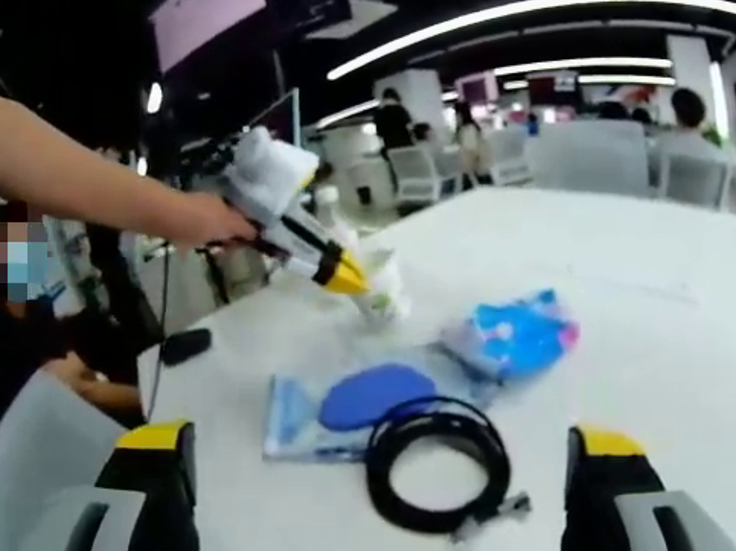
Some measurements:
What is the depth value of the spot at column 416, row 93?
470.0 centimetres
Judging from the image, how far is the spot at column 268, row 245 from the spot at column 211, row 311?
166.2 centimetres
Depth reading at the spot at column 537, row 404?
23.6 centimetres
Tell me how far into the scene the spot at column 305, row 419 sits, measured from the camera.
28.0 centimetres
